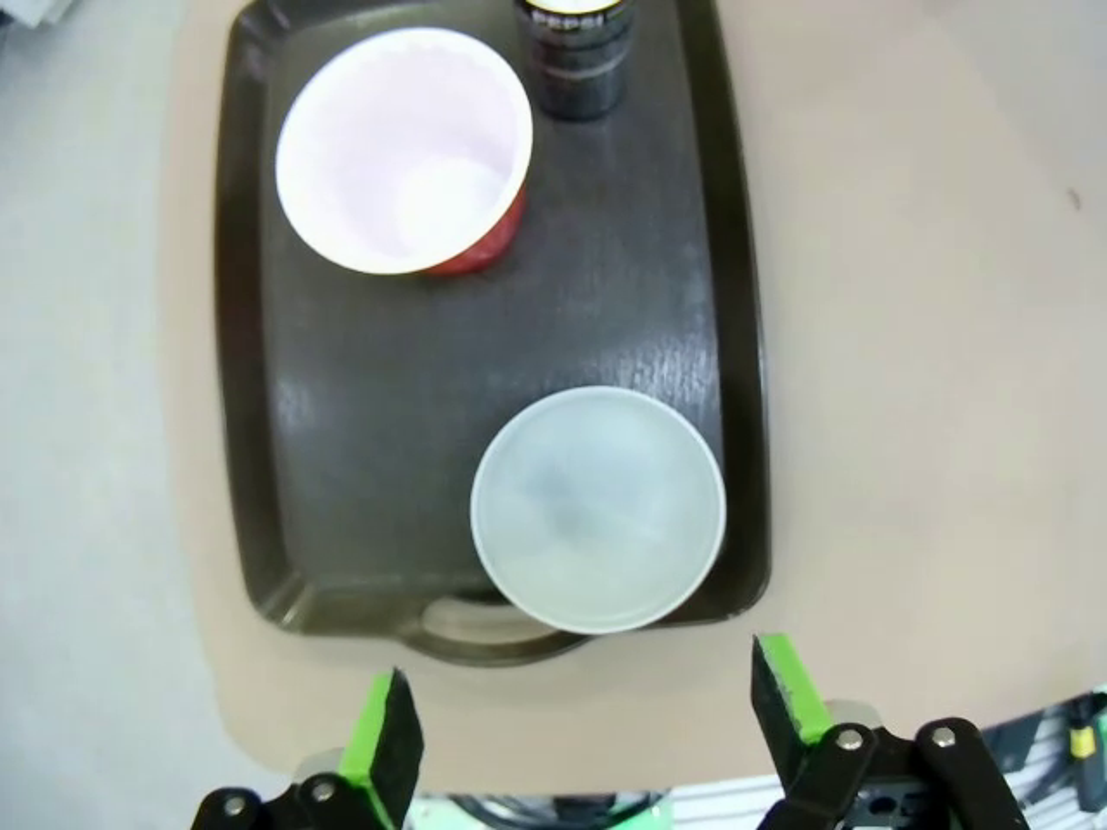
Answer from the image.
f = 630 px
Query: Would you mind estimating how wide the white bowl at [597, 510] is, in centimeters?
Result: 13.3 cm.
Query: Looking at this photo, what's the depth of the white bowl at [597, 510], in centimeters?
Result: 32.8 cm.
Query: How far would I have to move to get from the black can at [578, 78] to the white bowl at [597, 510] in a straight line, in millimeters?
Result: 220 mm.
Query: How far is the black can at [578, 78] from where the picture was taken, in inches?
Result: 10.6 in.
